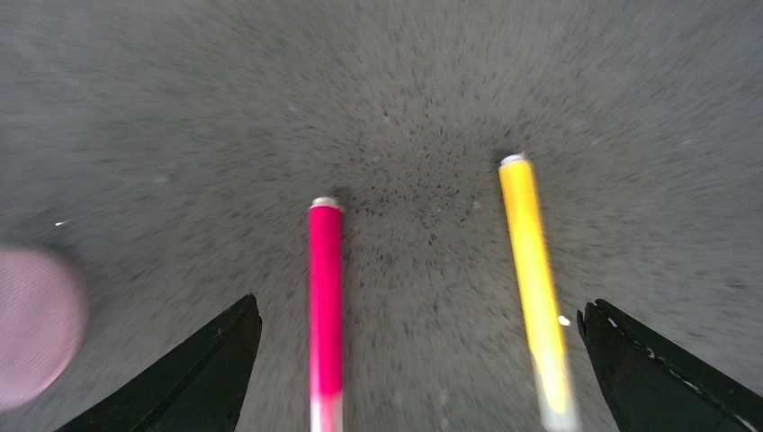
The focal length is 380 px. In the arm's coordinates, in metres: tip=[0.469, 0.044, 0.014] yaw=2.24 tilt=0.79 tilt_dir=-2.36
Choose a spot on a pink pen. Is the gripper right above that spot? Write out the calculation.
Pink pen: pixel (326, 307)
Spot straight below the gripper: (417, 313)
Error right in the picture ≈ -0.044 m
Error up in the picture ≈ 0.002 m
Picture right, in the arm's axes = (cos(yaw), sin(yaw)) = (cos(2.24), sin(2.24)) = (-0.620, 0.784)
Picture up, in the arm's axes = (-sin(yaw), cos(yaw)) = (-0.784, -0.620)
Move = error right * picture right + error up * picture up = -0.044 * (-0.620, 0.784) + 0.002 * (-0.784, -0.620) = (0.026, -0.036) m
Goal = tip + move = (0.469, 0.044) + (0.026, -0.036) = (0.495, 0.008) m
Distance to move = sqrt(0.026^2 + (-0.036)^2) = 0.044 m
Lined up (within 0.02 m)? 0.044 >= 0.02, so no
